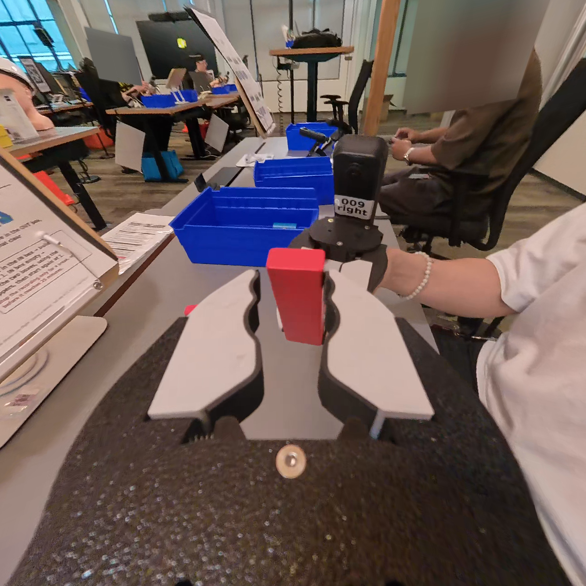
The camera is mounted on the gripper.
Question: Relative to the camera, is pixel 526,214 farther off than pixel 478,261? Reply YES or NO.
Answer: YES.

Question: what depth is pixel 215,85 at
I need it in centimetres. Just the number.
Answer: 419.9

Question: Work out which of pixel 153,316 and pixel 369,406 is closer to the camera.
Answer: pixel 369,406

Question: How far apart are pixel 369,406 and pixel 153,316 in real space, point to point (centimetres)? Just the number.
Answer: 47.6

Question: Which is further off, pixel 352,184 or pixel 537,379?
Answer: pixel 537,379

